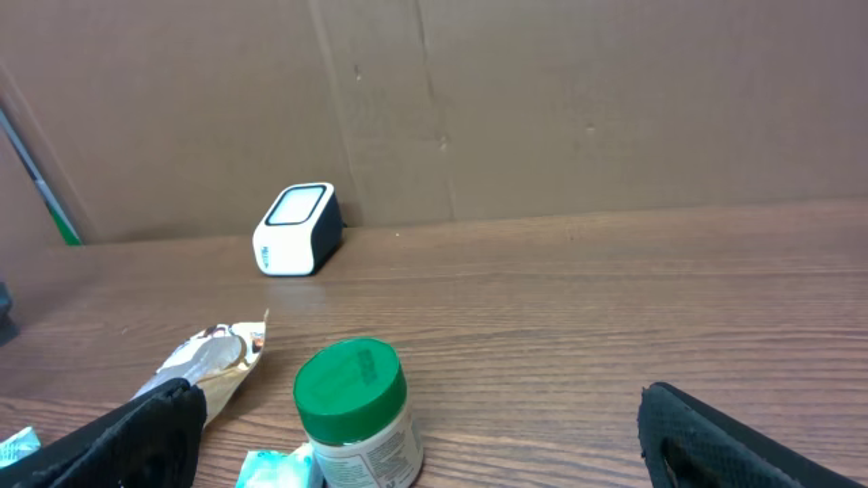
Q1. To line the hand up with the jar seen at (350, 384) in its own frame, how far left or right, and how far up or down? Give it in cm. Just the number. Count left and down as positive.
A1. 4.7, 11.1

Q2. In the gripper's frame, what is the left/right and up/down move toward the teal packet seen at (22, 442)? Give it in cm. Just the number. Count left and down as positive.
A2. 32.9, 22.2

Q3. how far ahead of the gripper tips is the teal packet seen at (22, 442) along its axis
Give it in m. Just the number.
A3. 0.179

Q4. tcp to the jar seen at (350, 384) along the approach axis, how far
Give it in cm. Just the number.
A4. 12.7

